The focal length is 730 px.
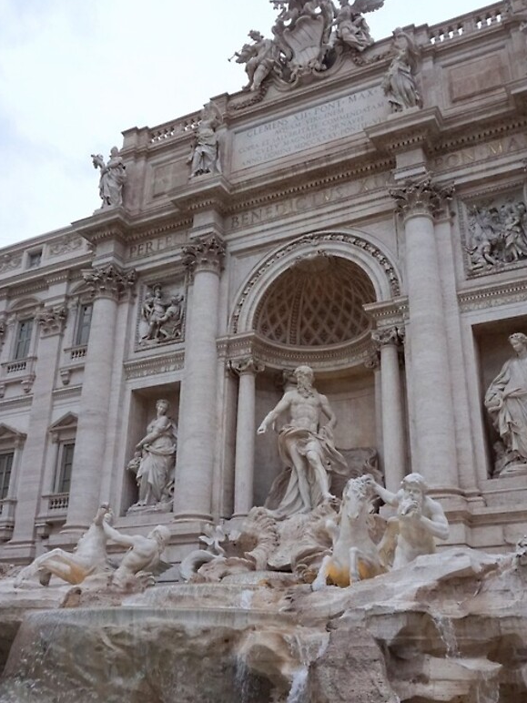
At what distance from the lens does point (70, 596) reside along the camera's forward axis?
1117 centimetres

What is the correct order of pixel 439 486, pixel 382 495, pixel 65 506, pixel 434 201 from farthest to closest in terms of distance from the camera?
pixel 65 506 > pixel 434 201 > pixel 439 486 > pixel 382 495

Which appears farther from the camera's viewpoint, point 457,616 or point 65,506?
point 65,506

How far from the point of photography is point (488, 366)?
52.3 ft

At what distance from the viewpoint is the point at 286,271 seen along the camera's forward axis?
1824cm

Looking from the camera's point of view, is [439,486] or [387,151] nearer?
[439,486]

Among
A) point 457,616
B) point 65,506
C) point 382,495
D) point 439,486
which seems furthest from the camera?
point 65,506

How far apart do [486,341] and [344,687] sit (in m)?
10.6

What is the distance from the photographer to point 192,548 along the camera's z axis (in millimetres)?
15835

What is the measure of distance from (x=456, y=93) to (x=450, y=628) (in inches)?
548

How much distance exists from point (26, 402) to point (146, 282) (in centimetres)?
535

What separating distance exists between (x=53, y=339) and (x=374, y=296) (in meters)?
10.4

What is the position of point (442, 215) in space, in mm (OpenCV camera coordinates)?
(4069, -3087, 16566)

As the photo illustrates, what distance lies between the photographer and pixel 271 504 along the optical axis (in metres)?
16.6

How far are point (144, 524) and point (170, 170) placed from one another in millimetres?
10306

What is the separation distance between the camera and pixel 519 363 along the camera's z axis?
14720mm

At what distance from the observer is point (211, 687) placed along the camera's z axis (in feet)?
27.7

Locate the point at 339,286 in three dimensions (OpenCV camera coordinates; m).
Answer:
(1.93, -1.64, 18.50)

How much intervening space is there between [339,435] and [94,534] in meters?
6.66

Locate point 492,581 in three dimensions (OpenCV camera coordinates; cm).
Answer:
(260, 261, 823)

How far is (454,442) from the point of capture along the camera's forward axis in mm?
14382

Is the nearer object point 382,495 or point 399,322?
point 382,495

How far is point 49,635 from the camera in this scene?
9.53 metres
